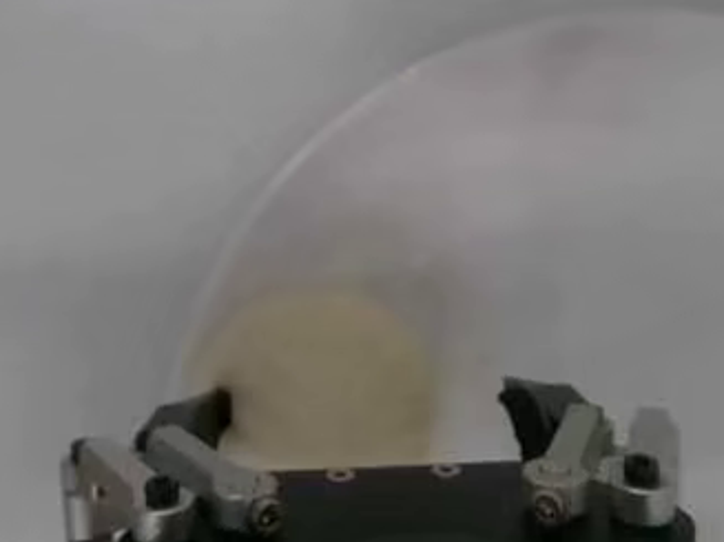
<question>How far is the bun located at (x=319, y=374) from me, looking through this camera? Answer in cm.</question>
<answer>24</answer>
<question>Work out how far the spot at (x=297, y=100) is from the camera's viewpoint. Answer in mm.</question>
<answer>266</answer>
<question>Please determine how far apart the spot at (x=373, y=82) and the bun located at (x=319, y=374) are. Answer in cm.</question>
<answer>11</answer>
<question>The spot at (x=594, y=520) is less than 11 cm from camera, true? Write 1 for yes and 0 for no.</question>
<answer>0</answer>
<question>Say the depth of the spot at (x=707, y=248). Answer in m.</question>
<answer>0.26</answer>
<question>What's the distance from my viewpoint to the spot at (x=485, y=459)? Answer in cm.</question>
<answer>26</answer>
